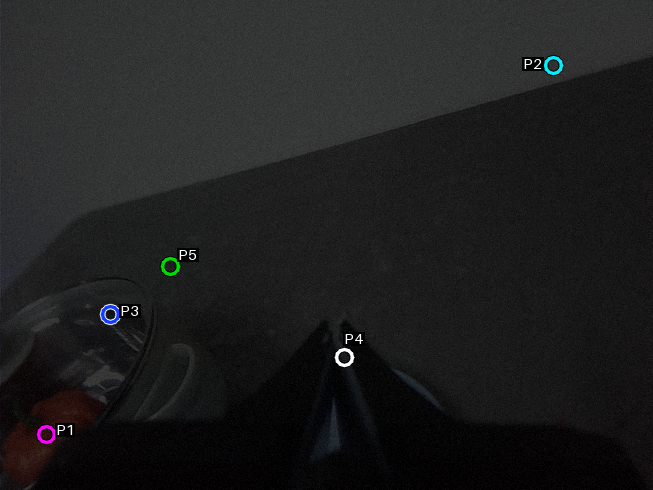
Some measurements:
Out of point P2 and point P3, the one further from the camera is point P2.
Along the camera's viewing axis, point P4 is 10.4cm out.
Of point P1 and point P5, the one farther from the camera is point P5.
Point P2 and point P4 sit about 70.3cm from each other.
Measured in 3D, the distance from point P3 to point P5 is 26.5cm.
